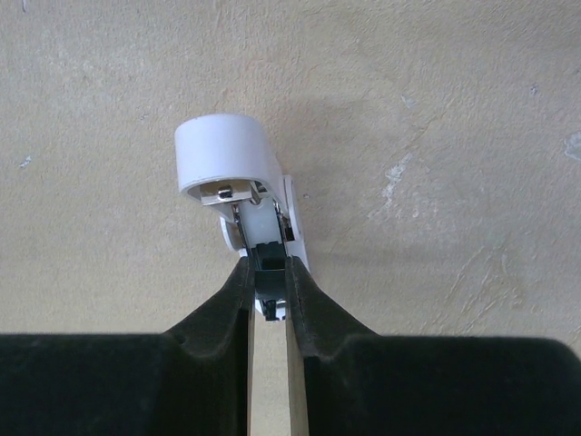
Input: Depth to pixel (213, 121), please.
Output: Approx. 9 centimetres.
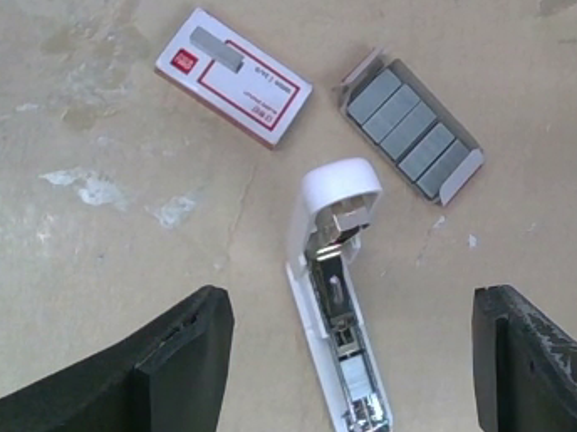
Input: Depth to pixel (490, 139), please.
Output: Approx. 39 centimetres.
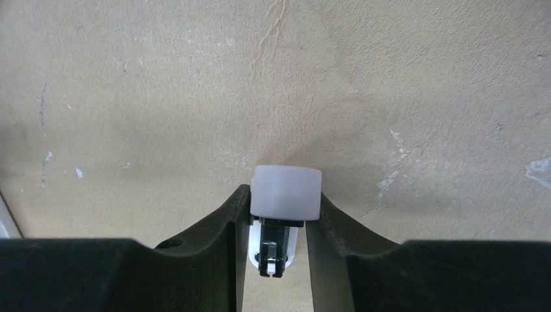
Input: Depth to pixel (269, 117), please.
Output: Approx. 15 centimetres.
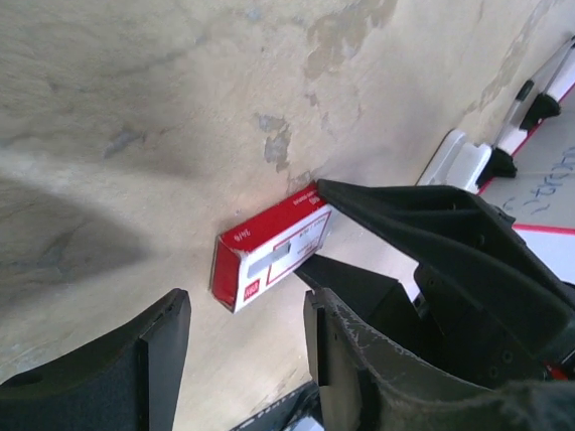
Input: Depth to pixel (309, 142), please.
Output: Approx. 19 centimetres.
